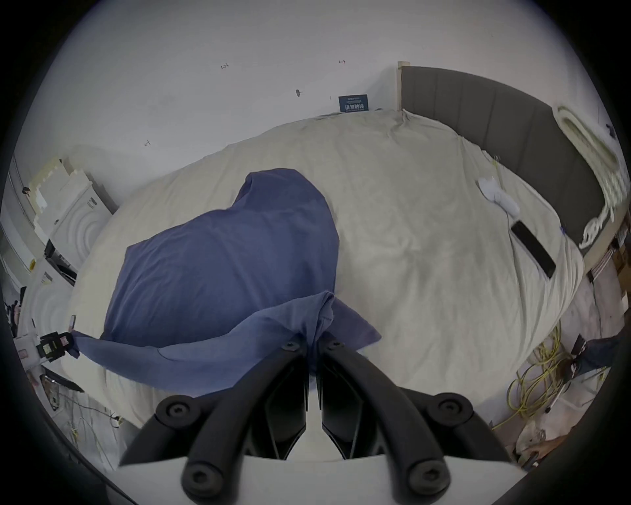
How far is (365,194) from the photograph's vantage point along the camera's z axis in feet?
1.216

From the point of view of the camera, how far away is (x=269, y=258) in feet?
0.992

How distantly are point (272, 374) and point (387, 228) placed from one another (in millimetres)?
298

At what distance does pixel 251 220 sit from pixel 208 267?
0.129 m

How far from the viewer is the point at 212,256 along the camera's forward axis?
12.94 inches

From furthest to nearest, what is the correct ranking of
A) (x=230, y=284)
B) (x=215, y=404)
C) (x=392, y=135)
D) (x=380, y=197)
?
1. (x=392, y=135)
2. (x=380, y=197)
3. (x=230, y=284)
4. (x=215, y=404)

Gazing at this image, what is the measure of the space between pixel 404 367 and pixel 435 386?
0.167ft

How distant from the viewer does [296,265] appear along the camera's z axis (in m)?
0.283

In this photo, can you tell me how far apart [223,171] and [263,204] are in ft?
1.186

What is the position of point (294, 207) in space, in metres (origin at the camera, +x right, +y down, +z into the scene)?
(-0.043, -0.092, 0.366)

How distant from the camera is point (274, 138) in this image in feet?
2.367

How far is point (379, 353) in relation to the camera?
0.656 ft

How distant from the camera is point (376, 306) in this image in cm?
23.7

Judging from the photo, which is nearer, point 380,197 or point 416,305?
point 416,305

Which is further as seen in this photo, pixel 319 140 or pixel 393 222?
pixel 319 140

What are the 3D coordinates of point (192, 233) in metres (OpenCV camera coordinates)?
(-0.293, -0.047, 0.381)

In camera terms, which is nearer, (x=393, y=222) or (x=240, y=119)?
(x=393, y=222)

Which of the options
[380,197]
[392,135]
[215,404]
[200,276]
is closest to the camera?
[215,404]

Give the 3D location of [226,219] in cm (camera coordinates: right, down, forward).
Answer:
(-19.5, -7.3, 37.7)

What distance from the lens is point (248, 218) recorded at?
0.369 m

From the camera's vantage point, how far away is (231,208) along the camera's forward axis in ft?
1.293

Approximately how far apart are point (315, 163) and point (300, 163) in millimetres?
47

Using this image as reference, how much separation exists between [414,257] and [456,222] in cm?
13.4
